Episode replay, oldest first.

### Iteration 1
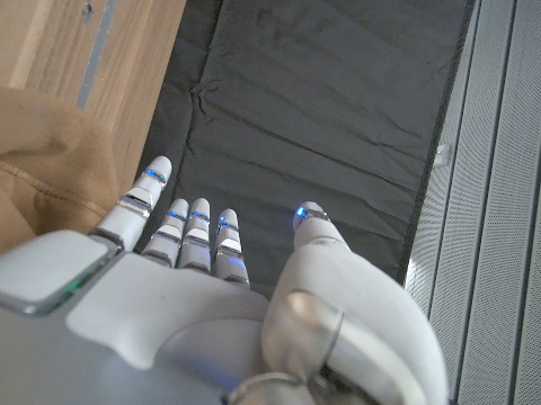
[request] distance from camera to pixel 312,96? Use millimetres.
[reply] 777 mm.
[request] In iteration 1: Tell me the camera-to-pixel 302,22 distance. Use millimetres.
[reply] 780 mm.
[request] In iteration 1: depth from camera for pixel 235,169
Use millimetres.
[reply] 661 mm.

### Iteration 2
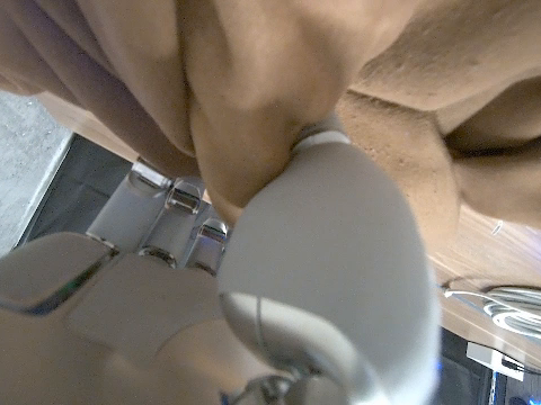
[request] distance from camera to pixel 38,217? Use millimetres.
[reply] 568 mm.
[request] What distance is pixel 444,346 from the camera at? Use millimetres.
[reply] 1017 mm.
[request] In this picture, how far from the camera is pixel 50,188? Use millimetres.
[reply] 560 mm.
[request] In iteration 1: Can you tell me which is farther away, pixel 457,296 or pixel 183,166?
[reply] Pixel 457,296.
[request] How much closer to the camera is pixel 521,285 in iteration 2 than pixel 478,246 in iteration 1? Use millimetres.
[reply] 1048 mm.
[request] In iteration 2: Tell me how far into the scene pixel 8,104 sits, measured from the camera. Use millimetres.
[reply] 360 mm.
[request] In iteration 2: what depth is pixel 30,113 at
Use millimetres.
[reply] 403 mm.
